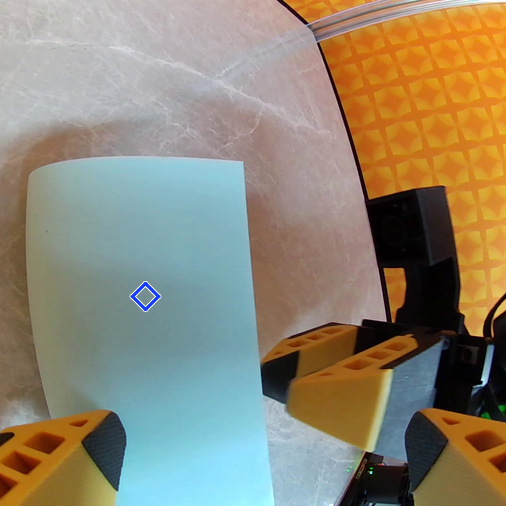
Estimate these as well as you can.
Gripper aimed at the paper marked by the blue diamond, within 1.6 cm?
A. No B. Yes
A
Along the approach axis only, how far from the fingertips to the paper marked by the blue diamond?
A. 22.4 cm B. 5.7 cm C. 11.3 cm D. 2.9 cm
D
